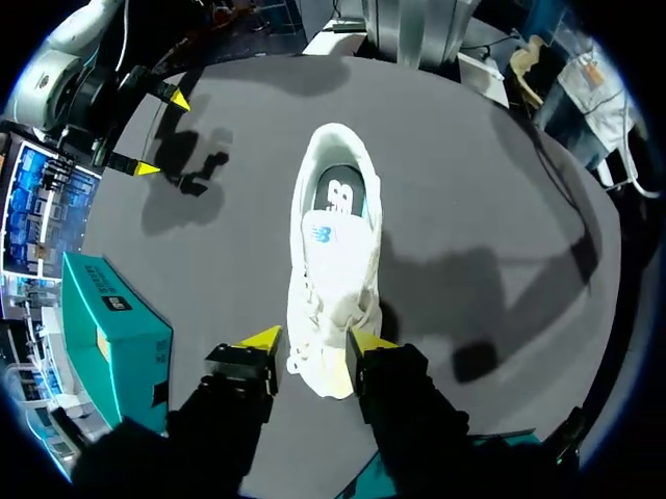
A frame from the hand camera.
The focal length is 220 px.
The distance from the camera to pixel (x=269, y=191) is 30.5 cm.
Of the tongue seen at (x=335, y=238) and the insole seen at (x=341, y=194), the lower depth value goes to the tongue.
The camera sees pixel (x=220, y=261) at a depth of 30.4 cm.
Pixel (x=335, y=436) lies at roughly 24.1 cm from the camera.
